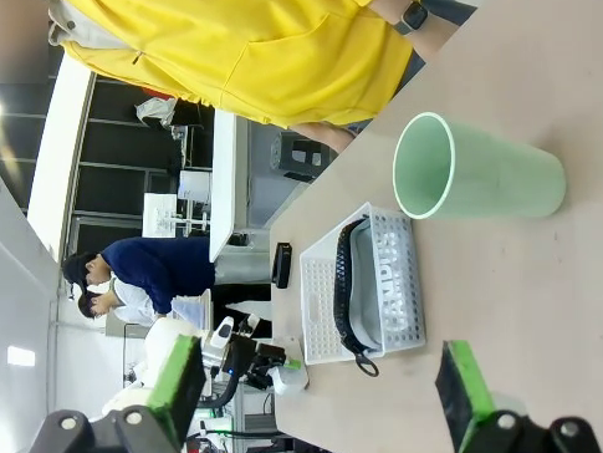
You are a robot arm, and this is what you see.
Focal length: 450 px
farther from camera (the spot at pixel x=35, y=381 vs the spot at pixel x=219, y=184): spot at pixel x=35, y=381
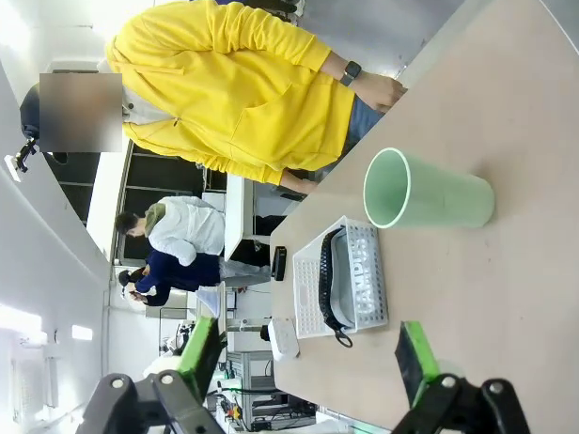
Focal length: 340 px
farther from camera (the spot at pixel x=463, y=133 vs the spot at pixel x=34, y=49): spot at pixel x=34, y=49
